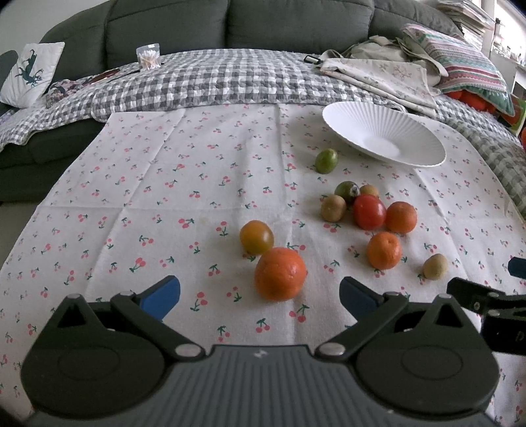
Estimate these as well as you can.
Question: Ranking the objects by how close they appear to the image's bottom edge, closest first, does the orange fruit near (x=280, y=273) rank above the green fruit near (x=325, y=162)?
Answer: Yes

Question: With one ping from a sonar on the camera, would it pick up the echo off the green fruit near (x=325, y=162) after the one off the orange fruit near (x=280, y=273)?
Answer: Yes

